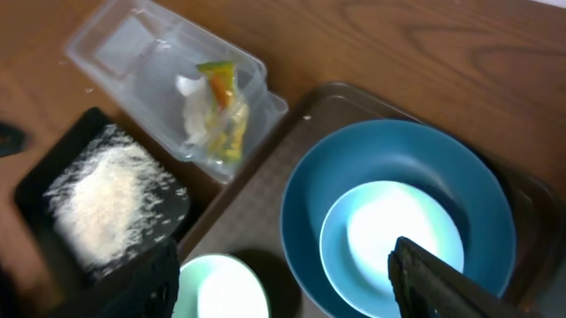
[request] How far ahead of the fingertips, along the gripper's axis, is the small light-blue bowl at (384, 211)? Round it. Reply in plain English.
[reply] Around 7 in forward.
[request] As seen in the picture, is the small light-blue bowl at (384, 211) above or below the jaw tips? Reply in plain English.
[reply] The small light-blue bowl at (384, 211) appears above the jaw tips in the picture.
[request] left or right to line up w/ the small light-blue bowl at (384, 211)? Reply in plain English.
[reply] Right, I think.
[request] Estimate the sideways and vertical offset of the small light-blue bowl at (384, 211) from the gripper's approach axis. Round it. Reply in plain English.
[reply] Shift 4 in right and 4 in down.
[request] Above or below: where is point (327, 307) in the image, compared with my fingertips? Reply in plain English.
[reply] In the image, point (327, 307) is below the fingertips.
